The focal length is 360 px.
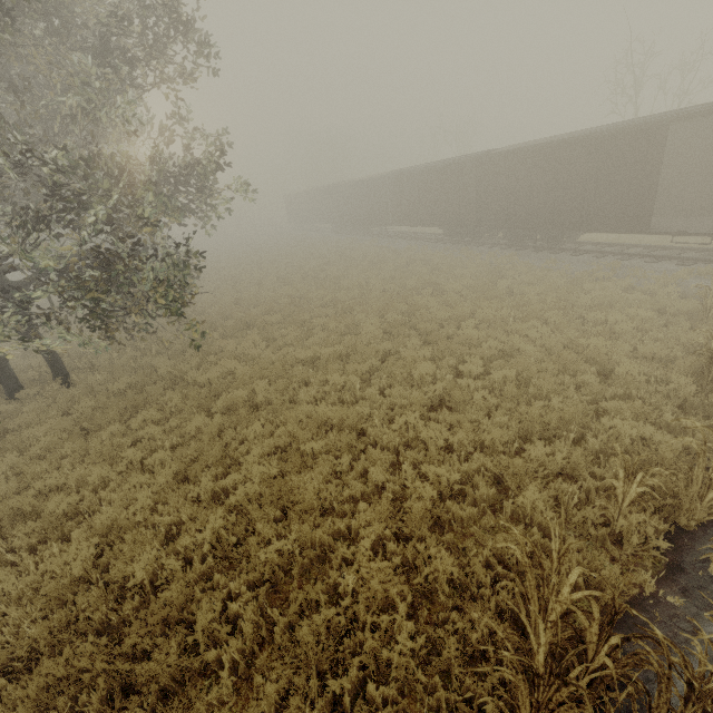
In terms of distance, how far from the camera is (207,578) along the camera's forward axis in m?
5.21

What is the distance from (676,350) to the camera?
8.34m

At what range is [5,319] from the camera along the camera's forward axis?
938 cm

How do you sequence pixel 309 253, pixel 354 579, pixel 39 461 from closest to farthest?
1. pixel 354 579
2. pixel 39 461
3. pixel 309 253

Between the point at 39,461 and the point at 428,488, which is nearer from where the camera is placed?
the point at 428,488

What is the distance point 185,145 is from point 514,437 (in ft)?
43.7

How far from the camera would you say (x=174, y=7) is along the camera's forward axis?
908cm

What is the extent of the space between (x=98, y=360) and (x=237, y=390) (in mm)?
8215

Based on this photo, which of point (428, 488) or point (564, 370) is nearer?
point (428, 488)

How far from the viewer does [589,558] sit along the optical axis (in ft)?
15.3

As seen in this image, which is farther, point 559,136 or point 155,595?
point 559,136

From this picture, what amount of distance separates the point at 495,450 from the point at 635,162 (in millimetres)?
13072

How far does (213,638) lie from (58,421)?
7.44 meters

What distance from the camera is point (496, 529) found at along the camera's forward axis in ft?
17.5

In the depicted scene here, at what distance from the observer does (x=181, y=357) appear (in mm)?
12445

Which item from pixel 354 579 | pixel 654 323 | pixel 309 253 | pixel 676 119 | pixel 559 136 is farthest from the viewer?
pixel 309 253

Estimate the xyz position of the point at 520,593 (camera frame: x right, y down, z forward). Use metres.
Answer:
(2.05, 2.95, 4.45)

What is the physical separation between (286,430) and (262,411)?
3.16 feet

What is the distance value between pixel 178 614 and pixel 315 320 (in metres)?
10.8

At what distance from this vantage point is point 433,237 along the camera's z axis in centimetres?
2547

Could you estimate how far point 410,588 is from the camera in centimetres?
447

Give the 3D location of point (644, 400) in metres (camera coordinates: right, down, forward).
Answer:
(5.88, 0.90, 7.27)
